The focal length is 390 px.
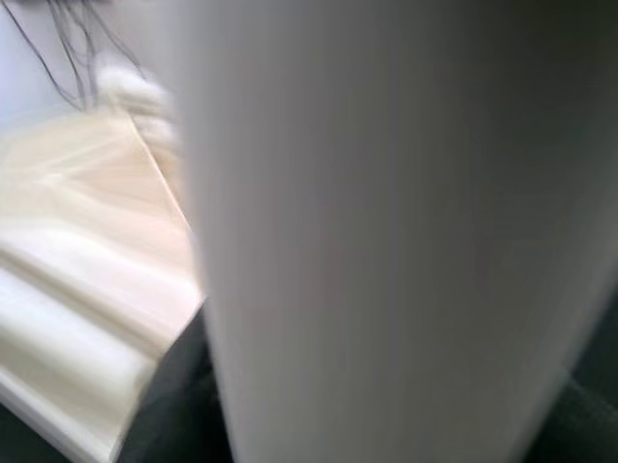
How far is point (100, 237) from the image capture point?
9.37 inches

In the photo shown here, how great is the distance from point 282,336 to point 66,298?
0.177 meters

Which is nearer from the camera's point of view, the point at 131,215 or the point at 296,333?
the point at 296,333

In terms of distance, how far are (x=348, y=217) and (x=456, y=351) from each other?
1.03 inches

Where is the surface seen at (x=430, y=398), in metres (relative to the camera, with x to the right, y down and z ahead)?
(0.019, 0.027, 0.061)

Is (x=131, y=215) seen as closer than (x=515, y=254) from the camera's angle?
No

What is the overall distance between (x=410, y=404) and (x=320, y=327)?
0.020 m

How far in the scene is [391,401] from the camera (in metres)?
0.062

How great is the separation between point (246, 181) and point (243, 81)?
1.4 cm

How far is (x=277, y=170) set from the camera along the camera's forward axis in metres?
0.052

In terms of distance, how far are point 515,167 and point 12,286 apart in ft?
0.774

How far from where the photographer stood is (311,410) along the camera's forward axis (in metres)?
0.066

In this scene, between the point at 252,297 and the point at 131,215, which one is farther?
the point at 131,215

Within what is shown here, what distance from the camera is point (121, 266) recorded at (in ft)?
0.704

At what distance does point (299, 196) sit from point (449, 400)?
1.57 inches

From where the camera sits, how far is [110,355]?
0.557 feet

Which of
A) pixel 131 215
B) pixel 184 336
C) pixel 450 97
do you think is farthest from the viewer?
pixel 131 215

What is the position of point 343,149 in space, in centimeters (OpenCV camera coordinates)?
(0.4, -1.0, 4.9)

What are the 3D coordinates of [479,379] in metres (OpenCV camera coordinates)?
(0.026, 0.023, 0.060)

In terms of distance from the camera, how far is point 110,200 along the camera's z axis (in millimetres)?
274

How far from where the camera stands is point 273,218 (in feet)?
0.180

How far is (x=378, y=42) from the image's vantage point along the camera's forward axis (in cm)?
4.4

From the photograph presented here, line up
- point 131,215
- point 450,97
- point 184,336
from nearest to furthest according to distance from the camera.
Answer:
1. point 450,97
2. point 184,336
3. point 131,215
